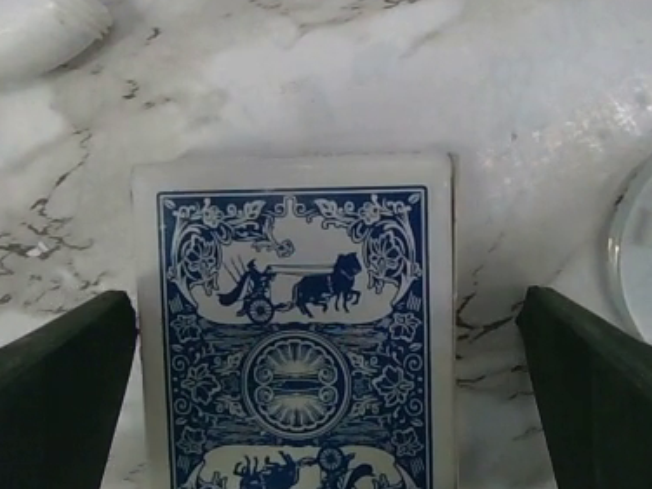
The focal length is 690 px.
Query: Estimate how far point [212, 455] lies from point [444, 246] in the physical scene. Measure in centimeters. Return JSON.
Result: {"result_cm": 6.4}
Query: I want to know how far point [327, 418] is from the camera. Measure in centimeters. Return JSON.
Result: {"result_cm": 13.9}
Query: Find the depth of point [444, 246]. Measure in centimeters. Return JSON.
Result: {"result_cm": 13.4}
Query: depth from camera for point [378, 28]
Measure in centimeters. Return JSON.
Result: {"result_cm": 14.9}
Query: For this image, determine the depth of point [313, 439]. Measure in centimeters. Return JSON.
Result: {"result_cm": 14.0}
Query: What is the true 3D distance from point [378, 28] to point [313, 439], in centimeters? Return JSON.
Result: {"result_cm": 8.9}
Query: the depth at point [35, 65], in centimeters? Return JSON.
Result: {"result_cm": 14.7}
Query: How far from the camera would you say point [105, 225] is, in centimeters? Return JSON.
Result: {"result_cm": 16.1}
